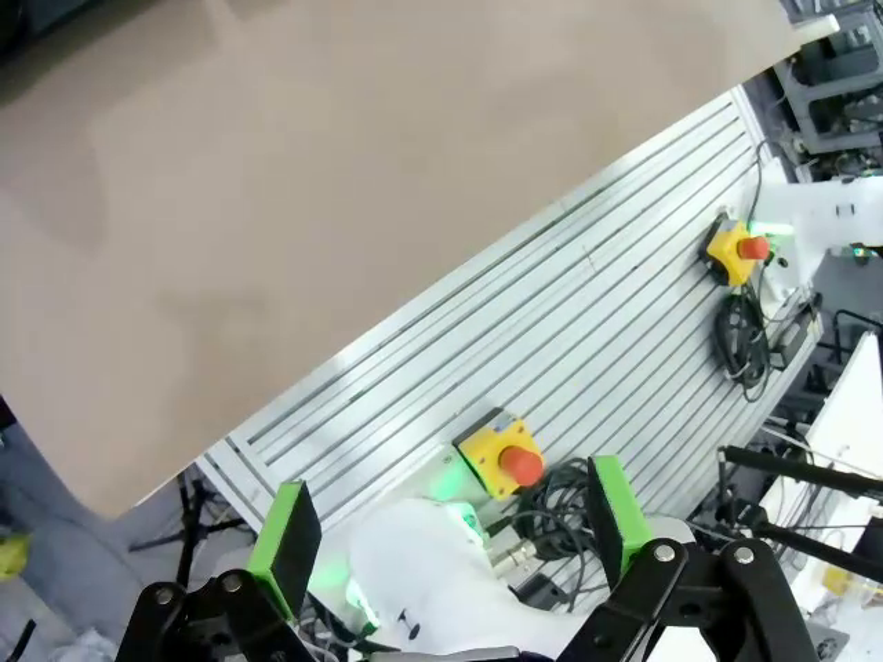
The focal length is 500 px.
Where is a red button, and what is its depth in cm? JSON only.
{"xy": [519, 462], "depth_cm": 51.8}
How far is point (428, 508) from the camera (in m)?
0.547
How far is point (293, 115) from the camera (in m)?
0.355
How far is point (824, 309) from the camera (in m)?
2.156
